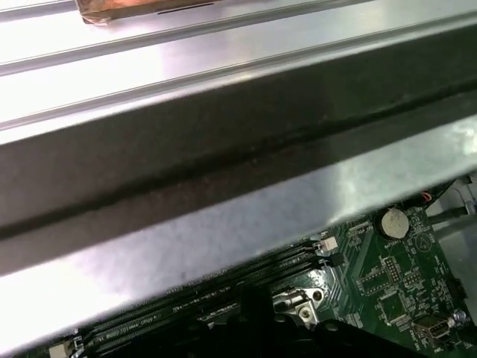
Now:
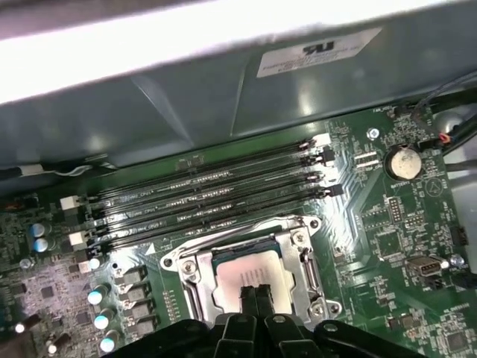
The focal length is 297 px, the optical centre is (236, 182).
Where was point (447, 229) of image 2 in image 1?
[443, 283]
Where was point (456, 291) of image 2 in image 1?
[465, 349]
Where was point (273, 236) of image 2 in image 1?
hidden
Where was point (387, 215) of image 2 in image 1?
[386, 277]
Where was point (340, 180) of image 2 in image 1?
[338, 248]
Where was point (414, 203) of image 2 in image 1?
[408, 261]
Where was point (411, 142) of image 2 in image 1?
[396, 202]
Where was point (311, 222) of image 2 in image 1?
[314, 294]
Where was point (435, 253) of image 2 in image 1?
[438, 310]
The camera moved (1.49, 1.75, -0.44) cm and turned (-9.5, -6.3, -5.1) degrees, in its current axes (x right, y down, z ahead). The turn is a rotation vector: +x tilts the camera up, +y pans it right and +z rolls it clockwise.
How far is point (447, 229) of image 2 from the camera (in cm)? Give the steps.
In image 1: (443, 283)
Lens distortion: small
Without the rotation = (443, 283) rotated by (9.5, 6.3, 5.1) degrees = (475, 256)
Disparity in x = 475 − 447 = 28 px
Pixels from centre = 475 − 236 = 239 px
Depth = (focal length × move right − pixels from centre × move ahead) / disparity = (297 × 1.49 − 239 × (-0.44)) / 28 = (442.53 − (-105.16)) / 28 = 547.69 / 28 = 19.6 cm
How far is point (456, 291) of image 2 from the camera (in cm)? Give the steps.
In image 1: (465, 349)
Lens distortion: small
Without the rotation = (465, 349) rotated by (9.5, 6.3, 5.1) degrees = (485, 321)
Disparity in y = 321 − 291 = 30 px
Pixels from centre = 321 − 182 = 139 px
Depth = (focal length × move down − pixels from centre × move ahead) / disparity = (297 × 1.75 − 139 × (-0.44)) / 30 = (519.75 − (-61.16)) / 30 = 580.91 / 30 = 19.4 cm
